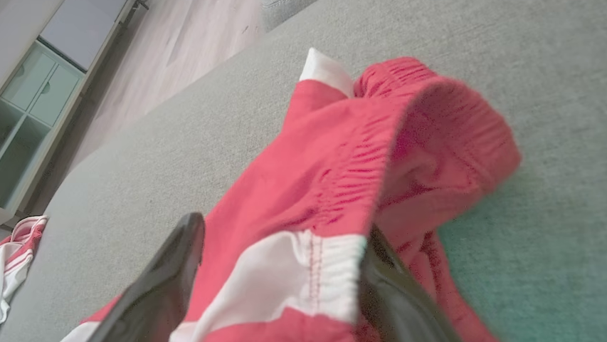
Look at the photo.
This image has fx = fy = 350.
How much farther away does the spot at x=575, y=142 sit than the waistband @ x=326, y=194 (centimetres)? Reply in plain English.
Answer:
2.8 centimetres.
How far is the spot at x=160, y=40 from me, looking through this camera (centimetres)? Reply in plain English.
Answer:
Close to 206.5 centimetres.
I'm checking: the spot at x=590, y=154 further than 8.6 centimetres from the camera? Return a boolean.
Answer:
true
The waistband @ x=326, y=194 and the spot at x=373, y=58: distance (centimetres)? Reply in plain English.
Answer:
roughly 13.7 centimetres
